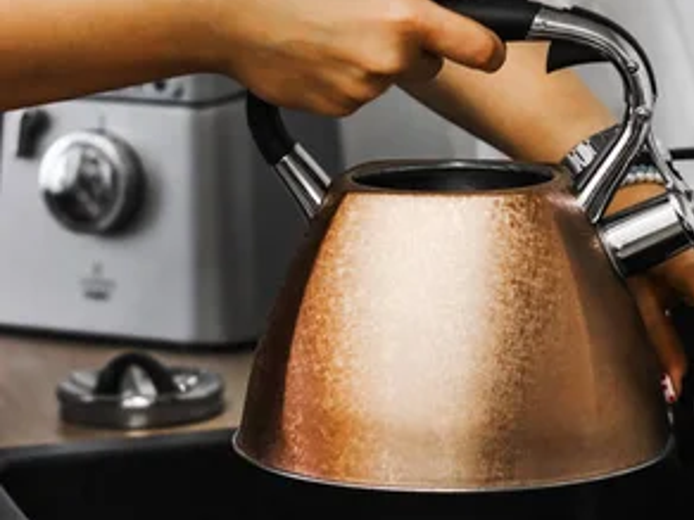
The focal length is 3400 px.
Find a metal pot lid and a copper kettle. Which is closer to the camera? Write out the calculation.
Metal pot lid: at (141, 395), depth: about 225.8 cm
Copper kettle: at (469, 305), depth: about 162.5 cm
Depths: 162.5 < 225.8
Closer: copper kettle
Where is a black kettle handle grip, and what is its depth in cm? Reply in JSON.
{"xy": [469, 5], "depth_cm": 165.7}
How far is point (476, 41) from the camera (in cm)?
163.6
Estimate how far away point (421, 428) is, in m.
1.61
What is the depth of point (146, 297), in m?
2.46
